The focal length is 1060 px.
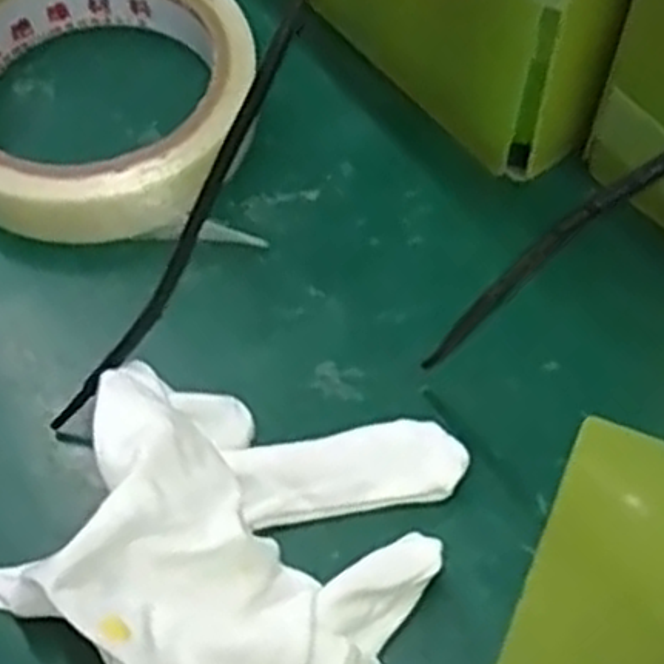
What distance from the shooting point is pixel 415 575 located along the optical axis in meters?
0.243

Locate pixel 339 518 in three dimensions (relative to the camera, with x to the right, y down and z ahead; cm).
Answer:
(0.2, 4.7, 26.3)

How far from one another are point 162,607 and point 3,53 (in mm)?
206

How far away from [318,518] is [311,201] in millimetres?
104

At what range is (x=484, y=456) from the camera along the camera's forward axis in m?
0.273

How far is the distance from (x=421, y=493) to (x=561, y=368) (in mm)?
56

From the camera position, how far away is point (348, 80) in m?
0.348

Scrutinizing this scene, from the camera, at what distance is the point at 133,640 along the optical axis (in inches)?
8.23

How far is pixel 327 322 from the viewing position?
0.970ft

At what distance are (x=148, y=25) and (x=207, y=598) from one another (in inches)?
8.25

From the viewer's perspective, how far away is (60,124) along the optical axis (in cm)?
34.5

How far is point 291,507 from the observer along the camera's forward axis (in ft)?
0.849

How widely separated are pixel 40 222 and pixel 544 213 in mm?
146

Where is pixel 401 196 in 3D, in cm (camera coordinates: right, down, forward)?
(2.0, -4.0, 32.0)

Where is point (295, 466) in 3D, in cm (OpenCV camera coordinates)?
(-0.9, 3.3, 25.9)

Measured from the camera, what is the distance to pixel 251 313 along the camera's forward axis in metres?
0.299

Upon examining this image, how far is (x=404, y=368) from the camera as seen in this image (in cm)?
28.9
